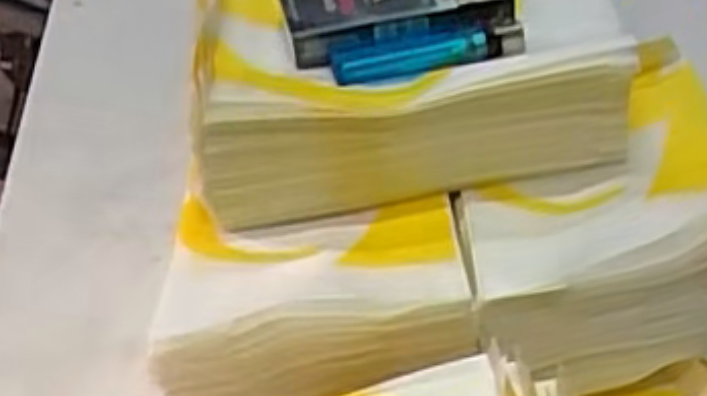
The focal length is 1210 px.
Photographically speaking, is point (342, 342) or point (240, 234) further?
point (240, 234)

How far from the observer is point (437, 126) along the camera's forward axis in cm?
49.6

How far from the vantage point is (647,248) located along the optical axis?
0.433 meters

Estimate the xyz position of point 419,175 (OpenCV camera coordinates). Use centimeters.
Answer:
(2.8, -0.9, 51.5)

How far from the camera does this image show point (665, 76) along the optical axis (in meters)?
0.568

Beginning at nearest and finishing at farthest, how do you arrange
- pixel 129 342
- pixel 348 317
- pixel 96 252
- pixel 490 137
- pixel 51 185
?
1. pixel 348 317
2. pixel 490 137
3. pixel 129 342
4. pixel 96 252
5. pixel 51 185

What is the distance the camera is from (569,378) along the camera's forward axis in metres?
0.452

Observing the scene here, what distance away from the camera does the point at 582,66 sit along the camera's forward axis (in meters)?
0.486

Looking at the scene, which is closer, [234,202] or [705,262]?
[705,262]

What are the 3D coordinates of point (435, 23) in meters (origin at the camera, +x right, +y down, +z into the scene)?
(0.035, -0.075, 0.521)

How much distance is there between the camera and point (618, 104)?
0.504m

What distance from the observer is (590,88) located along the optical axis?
493 millimetres

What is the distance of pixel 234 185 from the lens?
511mm

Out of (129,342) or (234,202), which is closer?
(234,202)

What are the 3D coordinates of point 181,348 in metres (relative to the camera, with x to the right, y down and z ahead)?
(-0.060, 0.053, 0.427)

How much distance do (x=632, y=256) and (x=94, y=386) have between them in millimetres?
282

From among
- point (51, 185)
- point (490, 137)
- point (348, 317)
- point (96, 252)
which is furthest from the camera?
point (51, 185)

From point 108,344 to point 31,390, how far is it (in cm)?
5.1

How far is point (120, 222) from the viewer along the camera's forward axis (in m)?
0.755

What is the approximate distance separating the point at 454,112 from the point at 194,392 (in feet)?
0.507

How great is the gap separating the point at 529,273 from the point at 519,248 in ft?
0.068

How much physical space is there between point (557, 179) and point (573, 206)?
0.116 ft

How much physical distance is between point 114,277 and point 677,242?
0.347 metres
